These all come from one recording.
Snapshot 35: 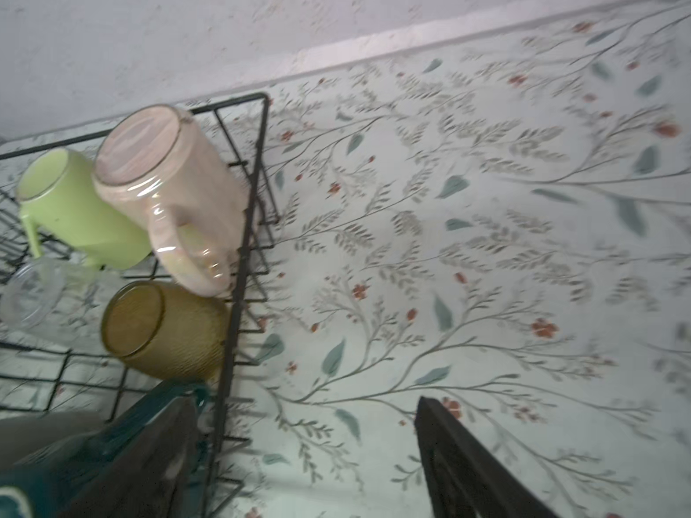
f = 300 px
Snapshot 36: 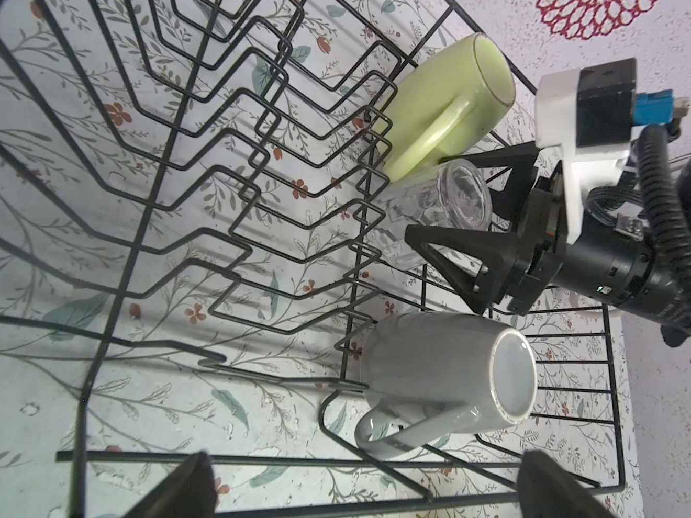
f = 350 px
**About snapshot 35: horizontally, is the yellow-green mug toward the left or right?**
left

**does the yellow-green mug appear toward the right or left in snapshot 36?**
right

